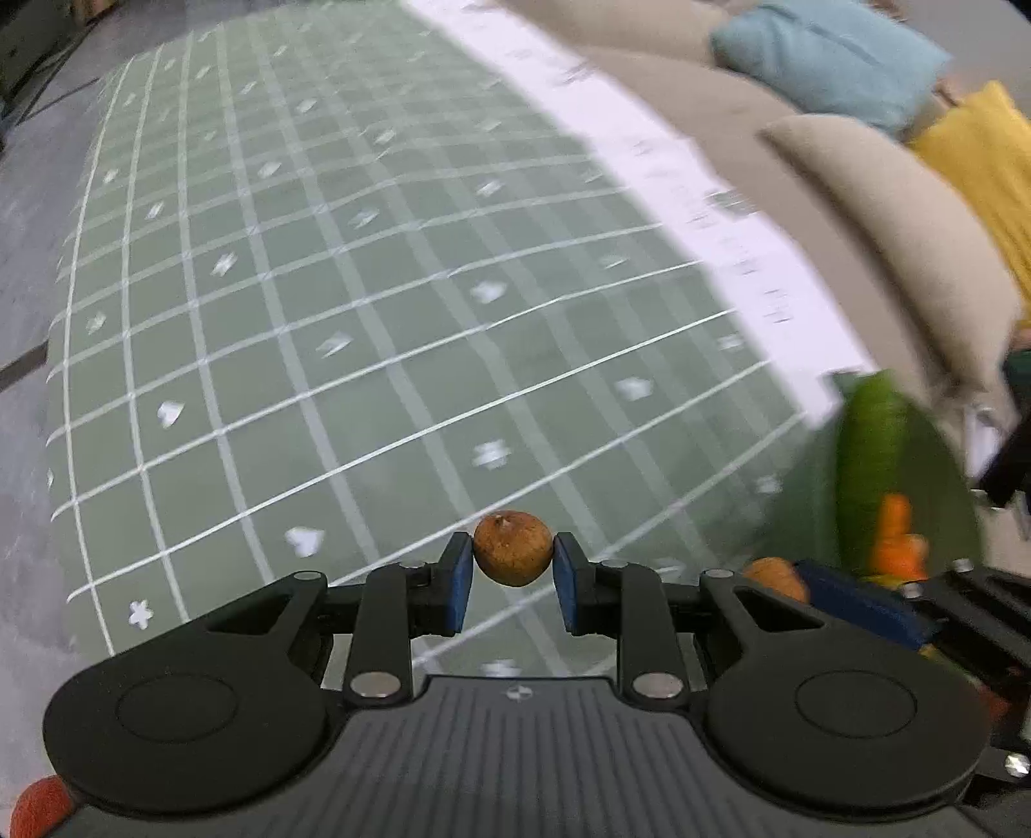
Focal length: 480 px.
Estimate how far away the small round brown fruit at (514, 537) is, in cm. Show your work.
True size ≈ 2.4 cm
Edge pixels: (504, 585), (520, 511)
Size in the image = sqrt((520 - 504)^2 + (585 - 511)^2) = 76 px
Distance = focal length * true size / size in the image = 480 * 2.4 / 76 = 15.2 cm
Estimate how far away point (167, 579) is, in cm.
17.6
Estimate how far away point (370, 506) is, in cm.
21.6
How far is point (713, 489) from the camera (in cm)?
26.4
